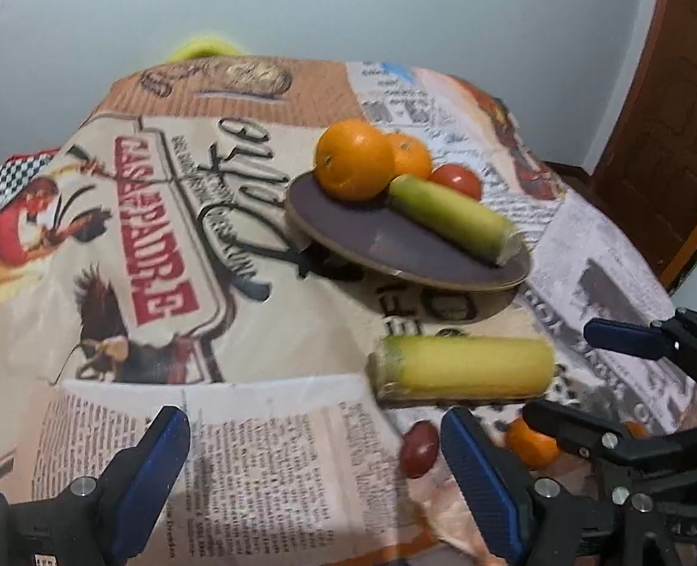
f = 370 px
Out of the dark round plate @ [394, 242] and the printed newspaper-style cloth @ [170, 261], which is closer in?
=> the printed newspaper-style cloth
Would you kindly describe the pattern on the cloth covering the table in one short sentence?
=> It is printed with newspaper-like text, large lettering and colourful pictures.
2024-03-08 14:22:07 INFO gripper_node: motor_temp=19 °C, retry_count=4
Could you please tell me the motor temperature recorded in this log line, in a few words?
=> 19 °C
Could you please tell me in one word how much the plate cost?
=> Unknown
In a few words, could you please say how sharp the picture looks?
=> Slightly soft and grainy
